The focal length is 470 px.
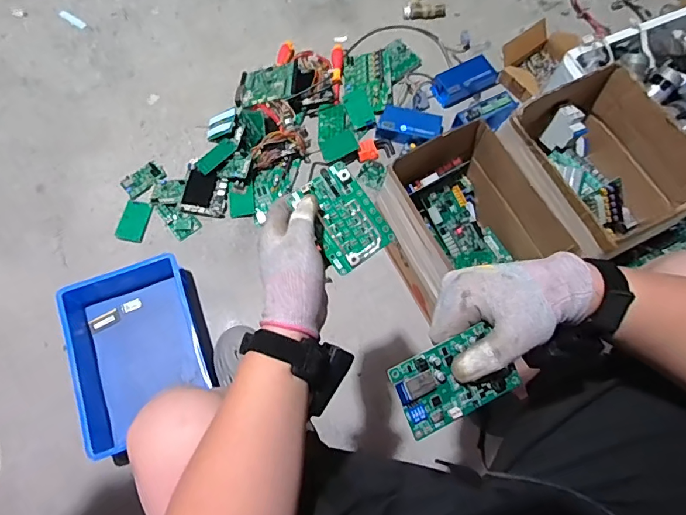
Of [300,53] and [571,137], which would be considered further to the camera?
[300,53]

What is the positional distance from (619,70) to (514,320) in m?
0.777

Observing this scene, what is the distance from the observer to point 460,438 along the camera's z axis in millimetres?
955

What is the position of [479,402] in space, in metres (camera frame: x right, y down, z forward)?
(0.105, 0.113, 0.367)

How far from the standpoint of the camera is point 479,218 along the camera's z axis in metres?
1.094

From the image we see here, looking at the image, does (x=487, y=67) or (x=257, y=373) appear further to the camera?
(x=487, y=67)

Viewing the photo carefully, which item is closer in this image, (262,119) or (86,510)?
(86,510)

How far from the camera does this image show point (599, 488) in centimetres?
48.3

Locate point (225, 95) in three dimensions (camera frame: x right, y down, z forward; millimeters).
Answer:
(-309, -424, 1211)

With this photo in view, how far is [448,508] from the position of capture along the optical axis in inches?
18.98

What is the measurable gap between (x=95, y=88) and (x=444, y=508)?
1.285m

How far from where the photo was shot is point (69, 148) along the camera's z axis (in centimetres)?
115.9

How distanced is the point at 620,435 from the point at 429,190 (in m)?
0.610

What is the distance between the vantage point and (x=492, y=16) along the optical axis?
4.380ft

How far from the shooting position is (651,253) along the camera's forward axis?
0.928 metres

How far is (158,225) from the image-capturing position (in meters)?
1.087

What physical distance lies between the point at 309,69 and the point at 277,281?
95.1 cm

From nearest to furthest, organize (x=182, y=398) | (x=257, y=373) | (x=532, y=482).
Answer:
(x=257, y=373) → (x=182, y=398) → (x=532, y=482)

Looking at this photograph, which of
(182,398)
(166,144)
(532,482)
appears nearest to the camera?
(182,398)

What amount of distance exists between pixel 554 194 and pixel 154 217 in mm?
859

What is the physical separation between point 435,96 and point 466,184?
0.971 feet

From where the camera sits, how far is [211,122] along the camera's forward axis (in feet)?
3.918

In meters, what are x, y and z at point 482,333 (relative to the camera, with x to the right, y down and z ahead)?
(0.108, 0.059, 0.368)
